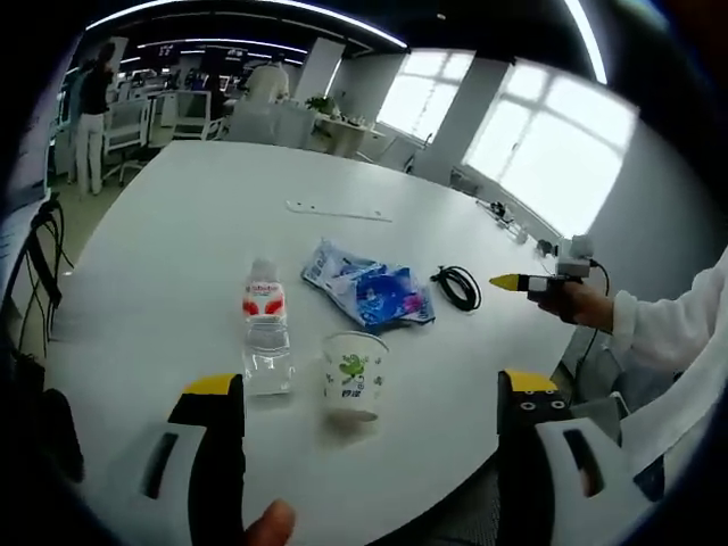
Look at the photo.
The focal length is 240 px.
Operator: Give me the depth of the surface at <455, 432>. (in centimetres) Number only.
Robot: 23.9
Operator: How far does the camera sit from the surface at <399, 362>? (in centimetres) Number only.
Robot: 30.3
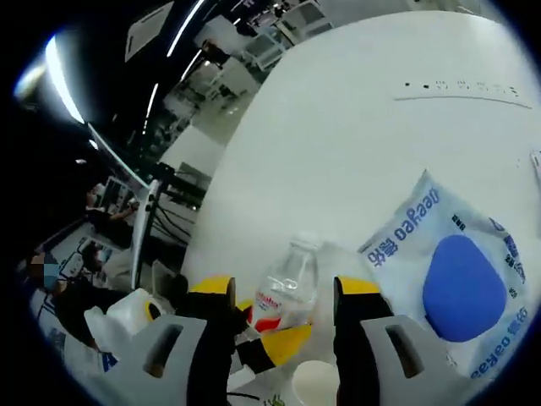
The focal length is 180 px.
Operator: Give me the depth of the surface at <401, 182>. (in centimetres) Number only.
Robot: 15.6
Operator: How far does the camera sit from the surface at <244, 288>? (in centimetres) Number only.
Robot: 23.9
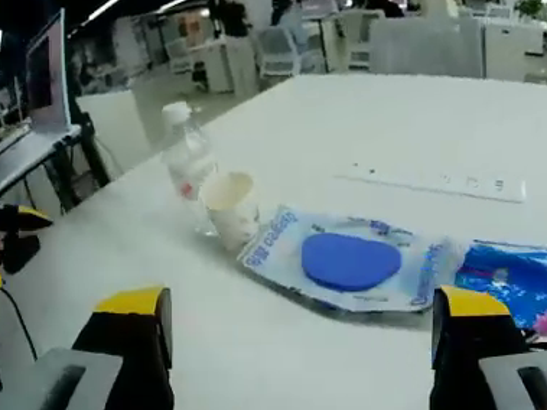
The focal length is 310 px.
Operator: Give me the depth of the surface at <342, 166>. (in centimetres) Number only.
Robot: 47.4
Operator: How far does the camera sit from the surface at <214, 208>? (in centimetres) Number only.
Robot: 31.6
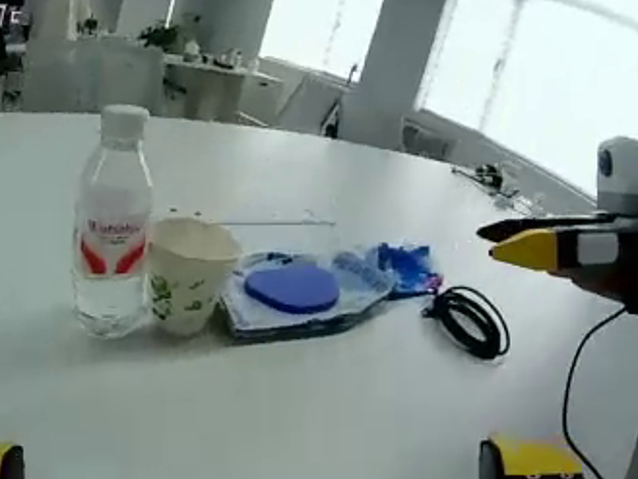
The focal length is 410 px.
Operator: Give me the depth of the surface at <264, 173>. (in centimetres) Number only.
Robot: 78.1
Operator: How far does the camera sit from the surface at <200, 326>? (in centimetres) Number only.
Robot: 32.1
